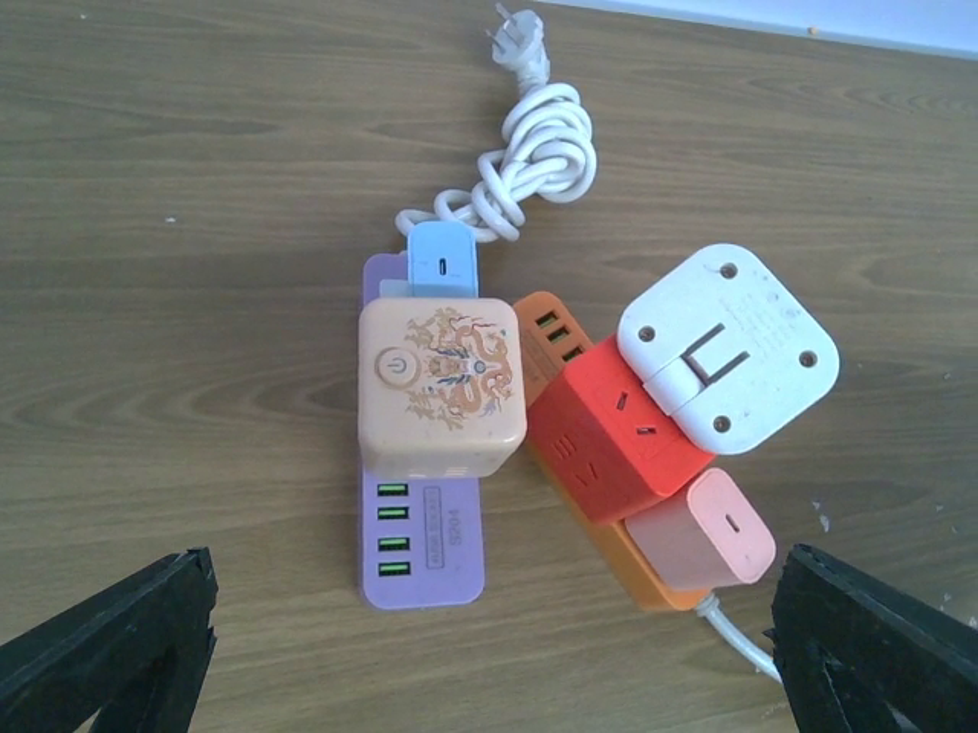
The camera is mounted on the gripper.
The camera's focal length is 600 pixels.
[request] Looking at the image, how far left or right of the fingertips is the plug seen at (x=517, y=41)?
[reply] right: 0.017 metres
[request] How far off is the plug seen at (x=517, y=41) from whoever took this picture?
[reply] 0.350 metres
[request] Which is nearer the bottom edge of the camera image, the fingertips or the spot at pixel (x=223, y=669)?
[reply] the spot at pixel (x=223, y=669)
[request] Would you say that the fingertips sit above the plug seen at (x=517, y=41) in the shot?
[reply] no
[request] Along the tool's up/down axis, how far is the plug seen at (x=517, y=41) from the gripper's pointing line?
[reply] up: 0.097 metres
